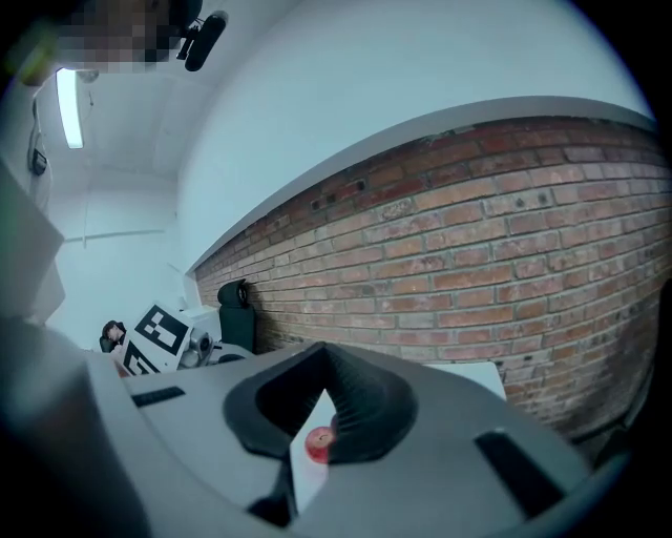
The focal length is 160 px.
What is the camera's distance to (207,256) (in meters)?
1.145

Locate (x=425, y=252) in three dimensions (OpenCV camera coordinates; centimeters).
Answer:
(25.5, -4.1, 41.2)

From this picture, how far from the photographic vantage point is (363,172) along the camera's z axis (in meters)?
0.467

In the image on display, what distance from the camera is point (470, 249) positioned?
0.346m

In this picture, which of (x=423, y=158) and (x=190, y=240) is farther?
(x=190, y=240)

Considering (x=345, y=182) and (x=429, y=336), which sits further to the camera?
(x=345, y=182)

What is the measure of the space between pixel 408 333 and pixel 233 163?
3.454 ft

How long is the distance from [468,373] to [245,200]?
1.004 metres

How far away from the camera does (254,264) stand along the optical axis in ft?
2.802

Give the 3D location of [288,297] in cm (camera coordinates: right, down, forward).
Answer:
(-22.5, 14.8, 73.5)

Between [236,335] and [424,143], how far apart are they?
1219 millimetres

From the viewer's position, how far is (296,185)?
1.600 feet

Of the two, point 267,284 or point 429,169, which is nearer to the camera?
point 429,169

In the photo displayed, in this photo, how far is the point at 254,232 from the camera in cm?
81.5

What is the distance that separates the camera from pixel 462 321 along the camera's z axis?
0.372 metres

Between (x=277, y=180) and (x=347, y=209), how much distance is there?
0.842 ft

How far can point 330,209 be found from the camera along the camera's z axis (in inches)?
21.72

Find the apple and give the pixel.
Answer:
(318, 445)
